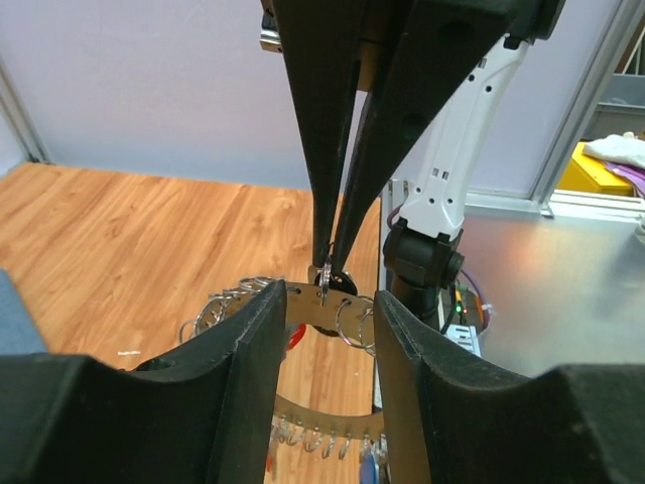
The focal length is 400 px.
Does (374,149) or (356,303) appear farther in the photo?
(356,303)

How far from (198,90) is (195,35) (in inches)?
3.56

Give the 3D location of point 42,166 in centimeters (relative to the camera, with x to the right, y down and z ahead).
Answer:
(-56.2, -15.5, 76.4)

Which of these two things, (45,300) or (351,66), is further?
(45,300)

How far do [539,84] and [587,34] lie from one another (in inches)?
3.30

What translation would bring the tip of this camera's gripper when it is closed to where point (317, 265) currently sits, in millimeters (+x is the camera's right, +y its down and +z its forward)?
(-4, -10, 16)

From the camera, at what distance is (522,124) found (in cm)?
66.7

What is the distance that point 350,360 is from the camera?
1.563 feet

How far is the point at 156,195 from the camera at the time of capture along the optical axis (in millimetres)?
709

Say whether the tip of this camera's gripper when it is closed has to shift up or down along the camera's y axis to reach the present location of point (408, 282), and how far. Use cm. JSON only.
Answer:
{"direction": "down", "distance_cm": 2.6}

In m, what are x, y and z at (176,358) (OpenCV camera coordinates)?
(-0.030, 0.022, 0.077)

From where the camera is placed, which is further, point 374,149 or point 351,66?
point 374,149

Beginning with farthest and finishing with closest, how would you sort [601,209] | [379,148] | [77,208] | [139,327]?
[601,209] → [77,208] → [139,327] → [379,148]

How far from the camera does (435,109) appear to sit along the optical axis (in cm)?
10.7

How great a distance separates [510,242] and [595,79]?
0.912 ft

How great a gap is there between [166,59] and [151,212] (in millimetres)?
262

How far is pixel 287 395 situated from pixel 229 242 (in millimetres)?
276

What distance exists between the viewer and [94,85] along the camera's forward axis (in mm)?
712

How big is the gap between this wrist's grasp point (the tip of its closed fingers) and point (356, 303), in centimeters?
2.5

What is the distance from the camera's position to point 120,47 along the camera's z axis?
663mm

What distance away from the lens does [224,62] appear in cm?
65.9

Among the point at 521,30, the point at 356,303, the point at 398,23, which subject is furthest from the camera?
the point at 521,30

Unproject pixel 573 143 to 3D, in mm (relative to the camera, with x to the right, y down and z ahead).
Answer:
(418, -174, 664)

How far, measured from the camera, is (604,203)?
0.75 meters

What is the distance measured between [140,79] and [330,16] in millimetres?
737

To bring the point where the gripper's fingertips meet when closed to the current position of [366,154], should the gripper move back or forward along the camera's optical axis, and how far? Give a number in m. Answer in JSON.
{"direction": "back", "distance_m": 0.025}

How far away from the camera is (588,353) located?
50.0 cm
